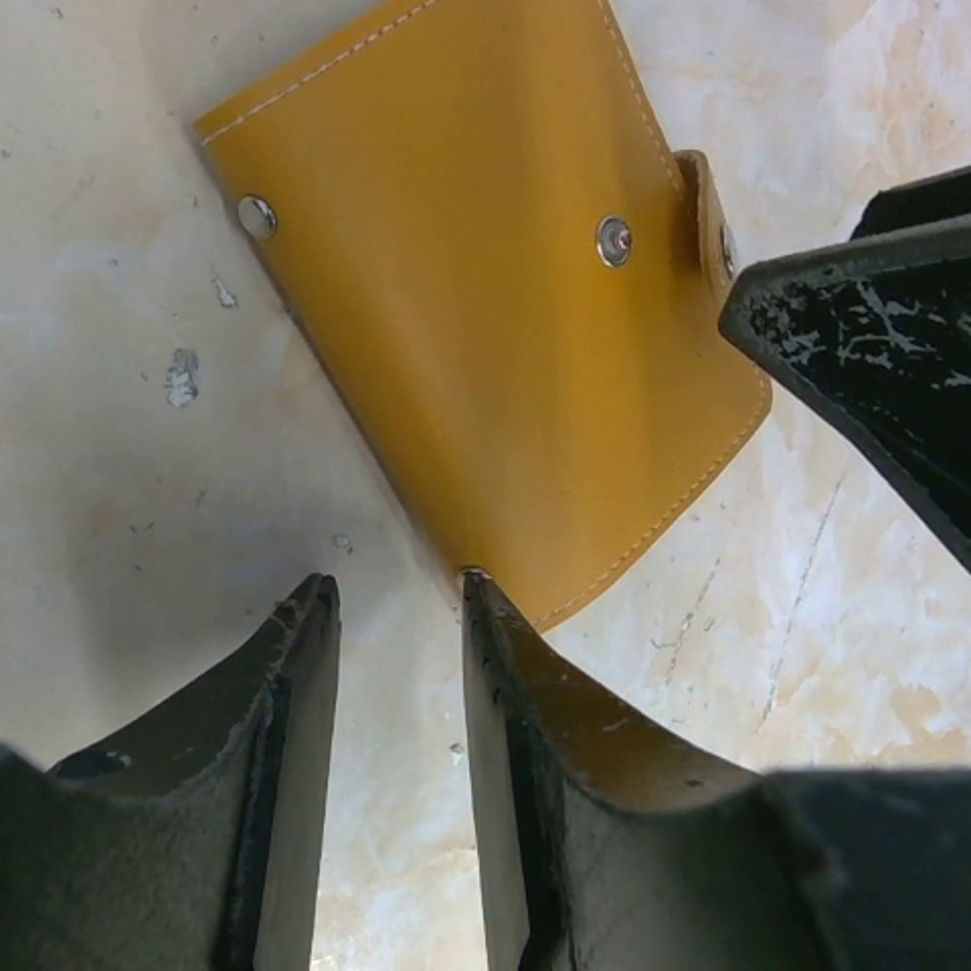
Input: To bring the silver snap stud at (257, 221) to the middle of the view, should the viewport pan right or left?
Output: Left
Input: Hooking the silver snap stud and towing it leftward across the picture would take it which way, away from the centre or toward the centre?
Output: Away from the centre
